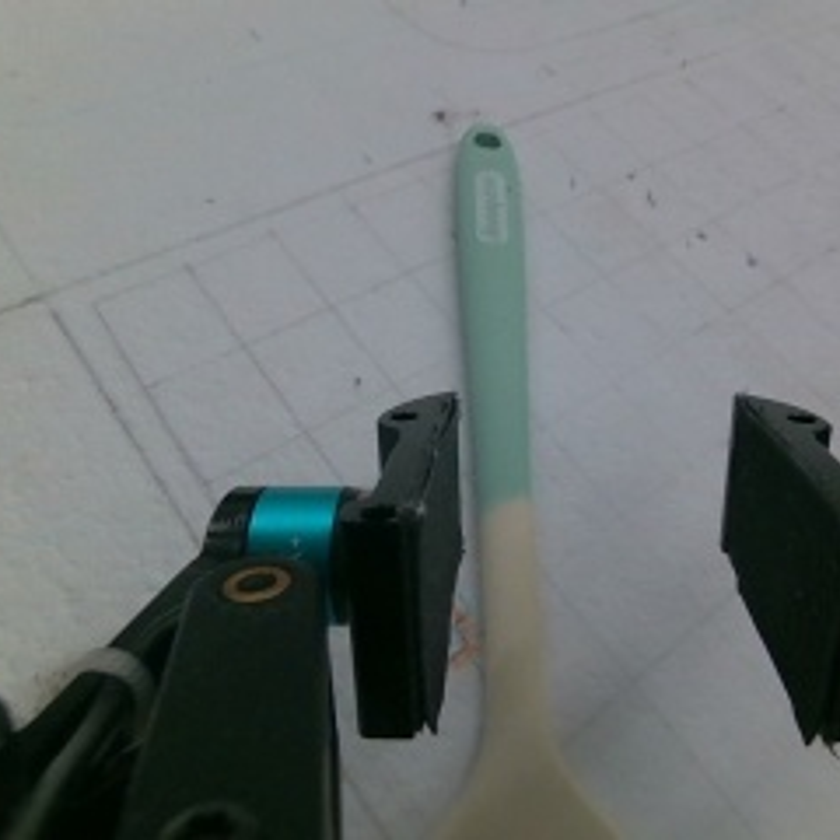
The true width of the green handle is 13 mm.
